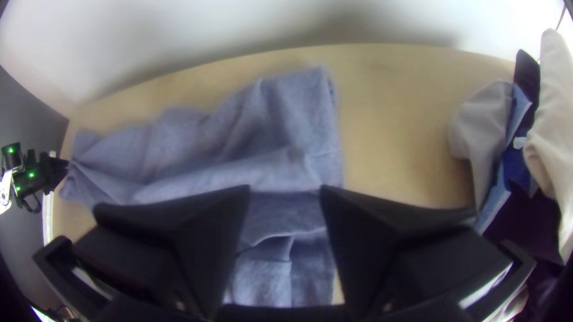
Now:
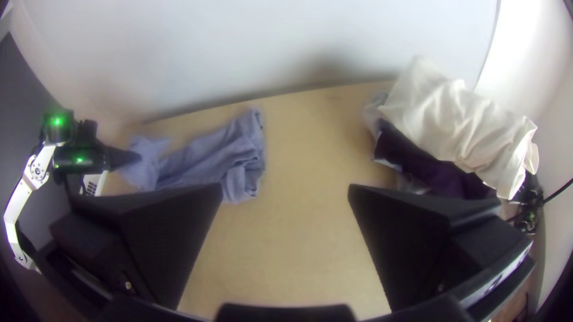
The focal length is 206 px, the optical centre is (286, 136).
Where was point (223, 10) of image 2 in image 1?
out of view
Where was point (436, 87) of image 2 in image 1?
out of view
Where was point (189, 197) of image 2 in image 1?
on the gripper
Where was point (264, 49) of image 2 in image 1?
out of view
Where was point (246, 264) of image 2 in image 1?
out of view
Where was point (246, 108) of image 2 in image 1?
[193, 81]
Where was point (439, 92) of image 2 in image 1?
out of view
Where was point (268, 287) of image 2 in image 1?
out of view
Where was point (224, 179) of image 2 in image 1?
hidden
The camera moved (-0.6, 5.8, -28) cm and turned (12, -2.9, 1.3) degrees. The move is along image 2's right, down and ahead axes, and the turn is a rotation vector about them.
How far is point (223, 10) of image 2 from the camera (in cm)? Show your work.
Match in image 1: out of view, so can't triangulate
Depth ≈ 44.8 cm
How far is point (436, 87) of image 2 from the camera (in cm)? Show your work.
Match in image 1: out of view, so can't triangulate
Depth ≈ 24.3 cm
